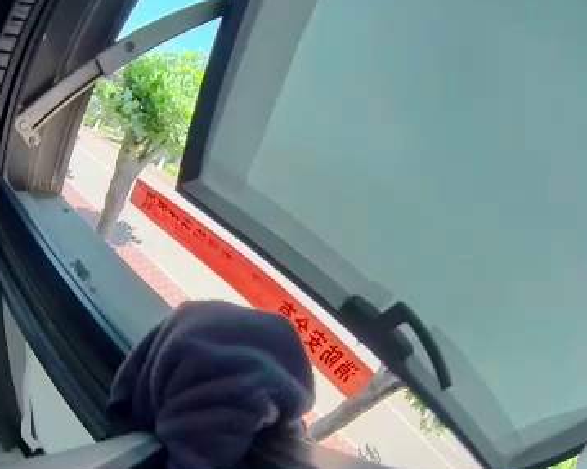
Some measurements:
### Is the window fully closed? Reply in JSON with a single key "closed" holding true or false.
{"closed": false}

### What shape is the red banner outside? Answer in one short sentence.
It is a long, narrow rectangular strip.

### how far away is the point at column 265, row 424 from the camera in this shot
7.0 cm

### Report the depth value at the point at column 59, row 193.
24.0 cm

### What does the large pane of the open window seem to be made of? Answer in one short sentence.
It seems to be made of glass.

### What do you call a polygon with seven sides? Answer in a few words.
A heptagon

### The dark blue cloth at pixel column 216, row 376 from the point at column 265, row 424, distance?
2.5 cm

